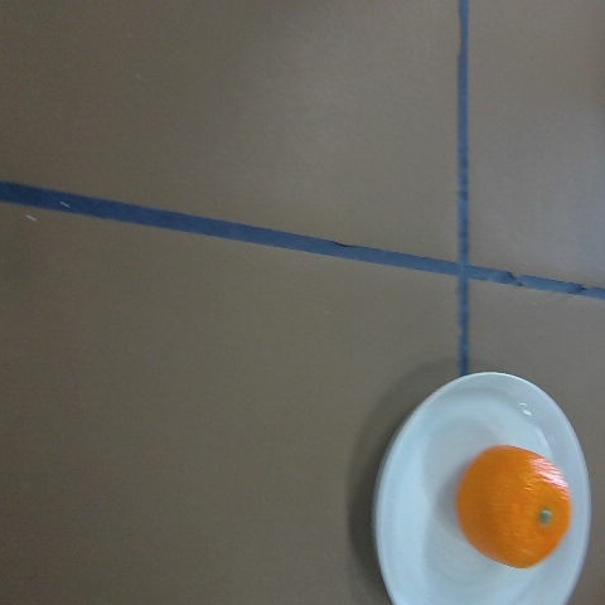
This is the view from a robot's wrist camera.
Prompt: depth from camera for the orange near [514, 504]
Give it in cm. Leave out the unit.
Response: 36.6

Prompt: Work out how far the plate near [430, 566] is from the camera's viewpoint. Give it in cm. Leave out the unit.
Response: 38.8

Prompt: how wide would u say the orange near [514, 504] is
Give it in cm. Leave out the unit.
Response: 7.3

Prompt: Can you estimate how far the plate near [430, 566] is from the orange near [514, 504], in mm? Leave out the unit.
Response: 74

